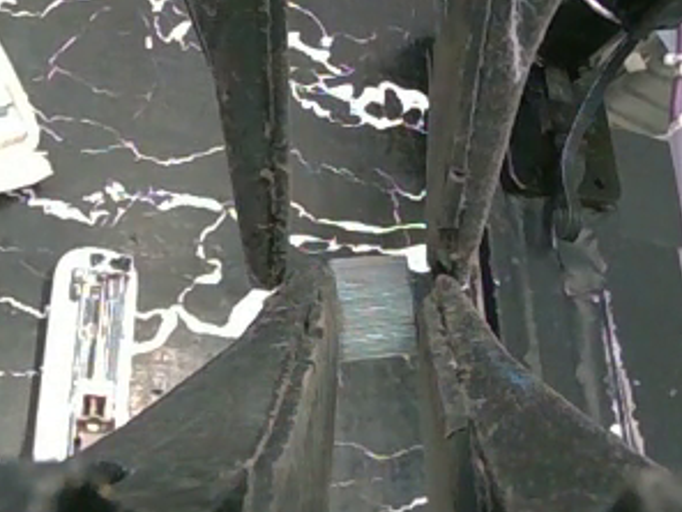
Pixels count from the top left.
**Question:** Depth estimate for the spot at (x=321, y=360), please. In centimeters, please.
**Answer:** 11

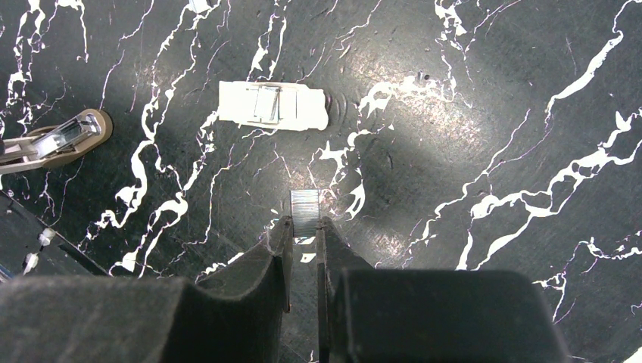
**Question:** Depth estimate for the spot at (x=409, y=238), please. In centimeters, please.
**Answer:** 24

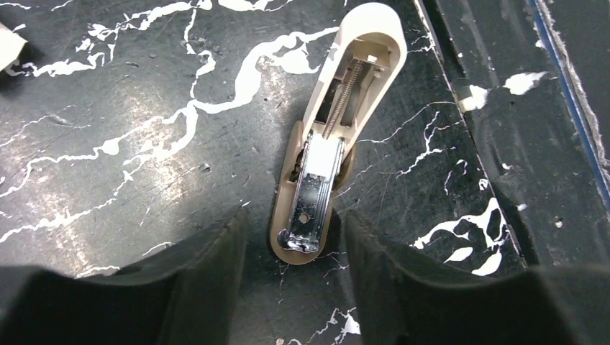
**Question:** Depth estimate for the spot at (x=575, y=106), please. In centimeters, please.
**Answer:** 19

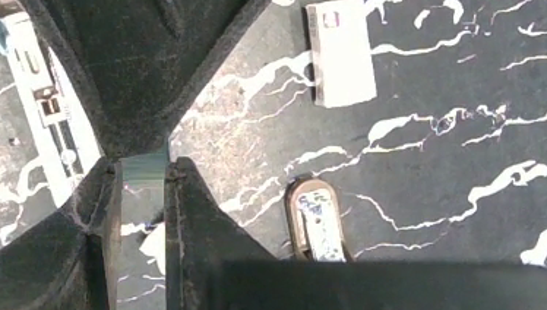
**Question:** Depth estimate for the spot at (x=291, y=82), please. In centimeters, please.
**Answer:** 35

